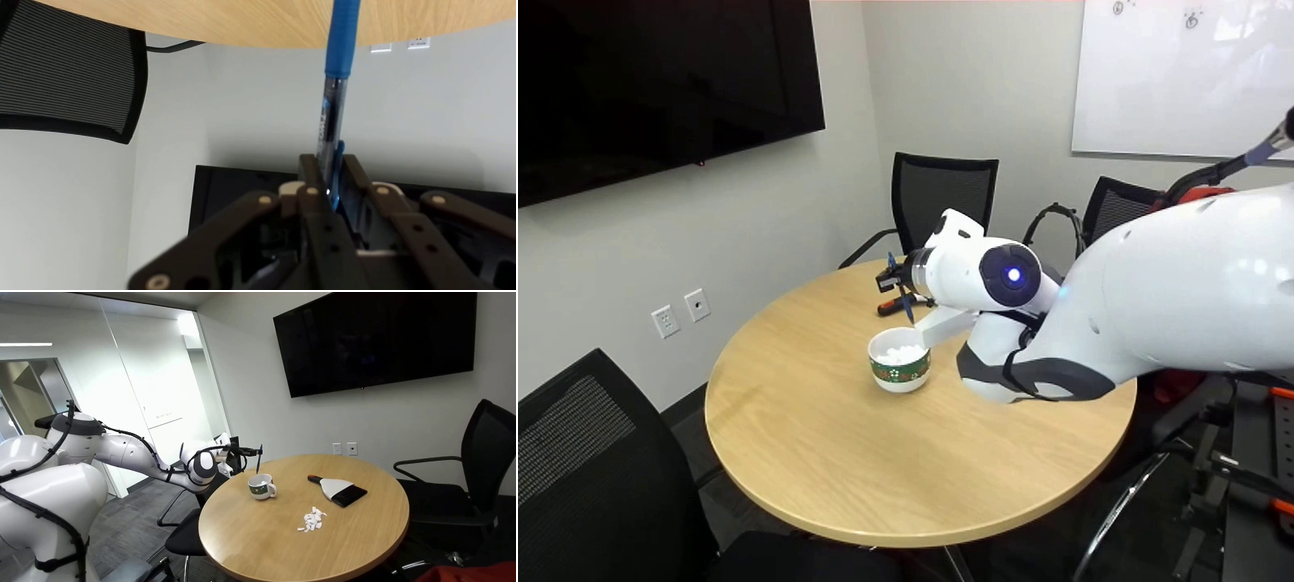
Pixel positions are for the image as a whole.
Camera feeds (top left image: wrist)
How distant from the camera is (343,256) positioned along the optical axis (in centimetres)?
8.5

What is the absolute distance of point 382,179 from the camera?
1.268m

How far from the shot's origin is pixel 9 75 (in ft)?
2.559

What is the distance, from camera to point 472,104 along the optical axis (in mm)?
1140

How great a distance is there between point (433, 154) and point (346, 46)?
1.217 meters

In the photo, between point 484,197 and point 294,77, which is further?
point 294,77

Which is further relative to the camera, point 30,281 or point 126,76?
point 30,281

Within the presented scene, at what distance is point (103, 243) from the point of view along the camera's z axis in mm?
1623

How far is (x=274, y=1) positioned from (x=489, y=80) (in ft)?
3.238

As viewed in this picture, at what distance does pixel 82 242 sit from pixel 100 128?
75.2 cm

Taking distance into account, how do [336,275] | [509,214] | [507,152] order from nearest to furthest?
[336,275] → [509,214] → [507,152]

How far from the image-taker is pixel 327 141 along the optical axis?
148mm

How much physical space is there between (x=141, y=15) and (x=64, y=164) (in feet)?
3.485

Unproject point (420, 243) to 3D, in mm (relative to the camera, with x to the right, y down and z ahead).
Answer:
(44, 27, 90)

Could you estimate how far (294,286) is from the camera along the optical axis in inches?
3.31

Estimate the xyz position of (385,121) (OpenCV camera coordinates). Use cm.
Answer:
(48.7, -8.9, 127.0)

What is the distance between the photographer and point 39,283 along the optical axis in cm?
136.0
